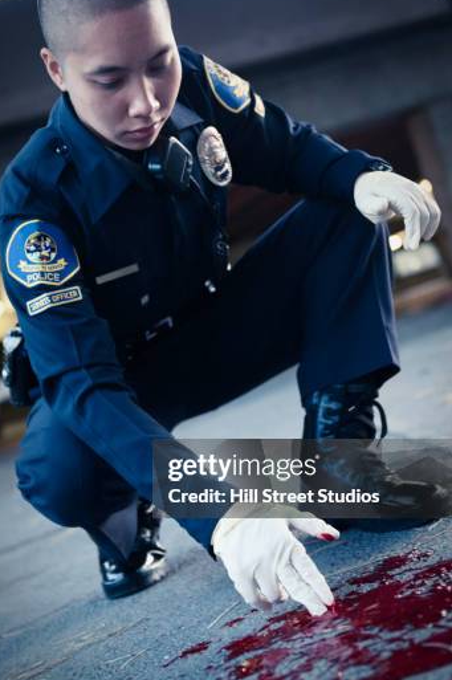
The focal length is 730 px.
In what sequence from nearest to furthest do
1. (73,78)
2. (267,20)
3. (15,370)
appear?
(73,78), (15,370), (267,20)

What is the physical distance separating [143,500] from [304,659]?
30.0 inches

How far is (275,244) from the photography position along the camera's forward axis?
1.65 m

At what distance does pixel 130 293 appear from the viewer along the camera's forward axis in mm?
1473

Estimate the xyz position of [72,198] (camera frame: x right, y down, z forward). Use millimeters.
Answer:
(-281, -259, 1326)

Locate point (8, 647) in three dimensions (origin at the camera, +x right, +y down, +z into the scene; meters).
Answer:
(-0.44, 0.62, 1.46)

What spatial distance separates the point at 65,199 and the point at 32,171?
0.25ft

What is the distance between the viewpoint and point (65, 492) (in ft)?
4.64

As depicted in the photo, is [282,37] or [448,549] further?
[282,37]

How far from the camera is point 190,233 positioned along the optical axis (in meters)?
1.51

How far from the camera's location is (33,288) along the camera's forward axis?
1.20m

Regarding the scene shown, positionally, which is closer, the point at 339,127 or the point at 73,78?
the point at 73,78

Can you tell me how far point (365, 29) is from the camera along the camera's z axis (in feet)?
19.7

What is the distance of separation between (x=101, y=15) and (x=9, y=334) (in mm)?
689

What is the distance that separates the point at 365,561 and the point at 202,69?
3.37 feet

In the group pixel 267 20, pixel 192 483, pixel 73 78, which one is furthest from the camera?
pixel 267 20

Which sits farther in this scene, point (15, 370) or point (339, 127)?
point (339, 127)

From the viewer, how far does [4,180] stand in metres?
1.33

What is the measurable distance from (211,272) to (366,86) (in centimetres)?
534

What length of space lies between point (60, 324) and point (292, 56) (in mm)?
5431

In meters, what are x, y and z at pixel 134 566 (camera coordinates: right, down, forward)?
(-0.20, 0.49, 1.57)

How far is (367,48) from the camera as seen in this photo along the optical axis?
637cm

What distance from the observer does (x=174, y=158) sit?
1.36 metres
